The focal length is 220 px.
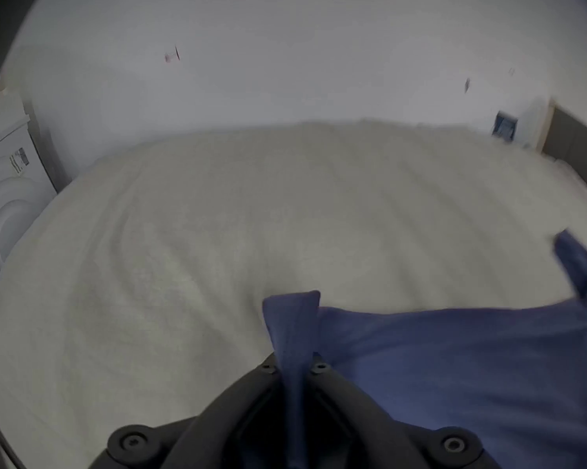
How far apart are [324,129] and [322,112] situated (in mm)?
148

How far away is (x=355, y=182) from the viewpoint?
0.309 metres

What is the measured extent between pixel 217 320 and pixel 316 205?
6.75 inches

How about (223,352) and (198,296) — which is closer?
(223,352)

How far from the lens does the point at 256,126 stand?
64.8 cm

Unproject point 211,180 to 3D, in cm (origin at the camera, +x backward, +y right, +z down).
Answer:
(-33.1, -12.8, -8.7)

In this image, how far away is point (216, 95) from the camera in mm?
573

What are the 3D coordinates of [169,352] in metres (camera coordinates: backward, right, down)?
(-0.136, -0.095, 0.087)

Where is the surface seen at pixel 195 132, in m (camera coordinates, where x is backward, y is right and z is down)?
(-0.633, -0.311, -0.336)

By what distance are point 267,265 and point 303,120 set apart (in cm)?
60.3

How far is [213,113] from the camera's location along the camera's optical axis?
0.606 meters

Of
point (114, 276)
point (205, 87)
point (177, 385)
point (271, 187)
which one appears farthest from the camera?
point (205, 87)

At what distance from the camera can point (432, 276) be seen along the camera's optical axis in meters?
0.181

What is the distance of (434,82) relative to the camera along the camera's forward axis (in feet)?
1.838

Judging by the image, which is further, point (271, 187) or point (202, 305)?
point (271, 187)

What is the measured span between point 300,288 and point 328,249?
0.051m

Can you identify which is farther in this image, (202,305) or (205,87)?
(205,87)

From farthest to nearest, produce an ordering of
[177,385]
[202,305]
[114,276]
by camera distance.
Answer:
1. [114,276]
2. [202,305]
3. [177,385]

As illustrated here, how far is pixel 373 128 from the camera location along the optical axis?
554 millimetres

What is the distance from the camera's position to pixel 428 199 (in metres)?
0.277

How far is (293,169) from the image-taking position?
1.135ft

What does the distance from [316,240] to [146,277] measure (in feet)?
0.578

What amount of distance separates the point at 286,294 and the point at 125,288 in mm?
165
